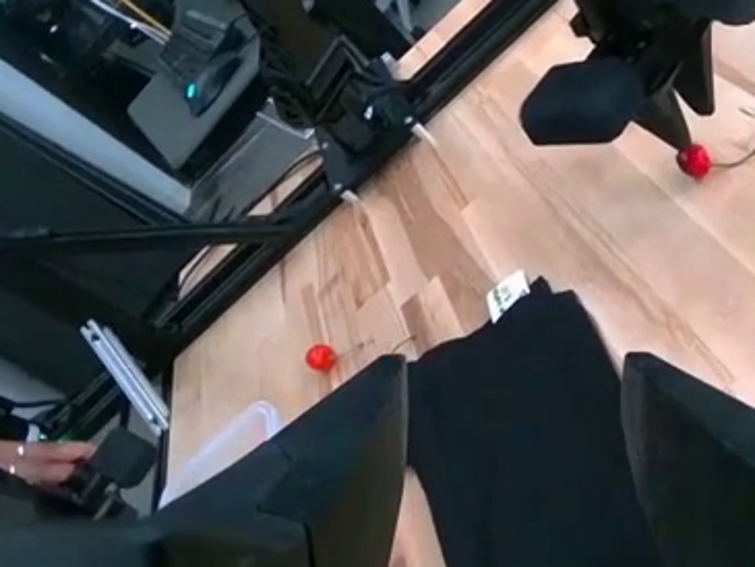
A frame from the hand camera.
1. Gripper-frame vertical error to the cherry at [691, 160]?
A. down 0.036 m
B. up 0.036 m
A
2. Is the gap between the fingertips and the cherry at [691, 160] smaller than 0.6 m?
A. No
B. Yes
B
